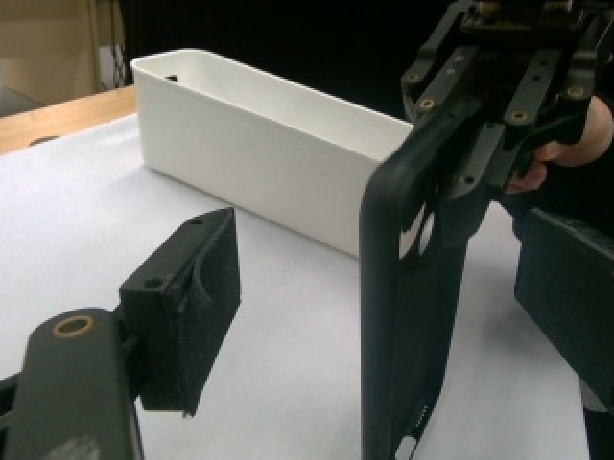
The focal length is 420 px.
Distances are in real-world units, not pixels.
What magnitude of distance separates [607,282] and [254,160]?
0.948ft

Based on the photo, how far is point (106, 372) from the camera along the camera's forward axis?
6.0 centimetres

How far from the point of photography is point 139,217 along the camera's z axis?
33.9 cm

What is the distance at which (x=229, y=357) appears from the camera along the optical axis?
0.252 m

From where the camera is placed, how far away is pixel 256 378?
0.243 m

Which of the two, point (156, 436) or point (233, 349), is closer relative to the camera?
point (156, 436)

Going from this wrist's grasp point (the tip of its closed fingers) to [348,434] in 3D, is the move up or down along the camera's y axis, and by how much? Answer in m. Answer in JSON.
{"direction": "down", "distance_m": 0.105}

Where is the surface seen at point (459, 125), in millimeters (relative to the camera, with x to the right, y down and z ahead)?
(50, -34, 132)

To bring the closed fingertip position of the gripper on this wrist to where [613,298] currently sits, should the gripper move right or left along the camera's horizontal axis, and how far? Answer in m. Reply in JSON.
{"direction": "right", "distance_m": 0.036}

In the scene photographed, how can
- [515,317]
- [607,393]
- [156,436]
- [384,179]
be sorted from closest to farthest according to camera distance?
[607,393]
[384,179]
[156,436]
[515,317]

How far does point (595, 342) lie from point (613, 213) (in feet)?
0.743

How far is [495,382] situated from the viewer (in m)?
0.270

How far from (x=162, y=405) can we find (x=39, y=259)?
0.838 ft

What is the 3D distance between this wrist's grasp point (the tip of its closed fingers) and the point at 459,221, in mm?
32

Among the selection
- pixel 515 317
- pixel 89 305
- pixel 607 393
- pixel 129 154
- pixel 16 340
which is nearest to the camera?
pixel 607 393

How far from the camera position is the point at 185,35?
4.363 ft

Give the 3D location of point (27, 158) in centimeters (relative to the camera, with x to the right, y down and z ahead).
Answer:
(-24.3, -6.3, 37.8)

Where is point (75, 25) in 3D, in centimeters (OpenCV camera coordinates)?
(-86.2, -76.6, 160.2)

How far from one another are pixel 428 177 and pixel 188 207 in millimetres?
277

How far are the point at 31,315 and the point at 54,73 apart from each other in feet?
5.979

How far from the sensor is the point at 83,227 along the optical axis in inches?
12.59

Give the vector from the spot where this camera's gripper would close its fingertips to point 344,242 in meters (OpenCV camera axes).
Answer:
(0.013, 0.004, 0.229)

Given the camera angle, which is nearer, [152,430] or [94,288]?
[152,430]

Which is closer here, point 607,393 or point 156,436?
point 607,393

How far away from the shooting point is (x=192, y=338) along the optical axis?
82 millimetres

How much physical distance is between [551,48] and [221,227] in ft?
0.515

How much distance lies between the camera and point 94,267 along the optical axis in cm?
29.0
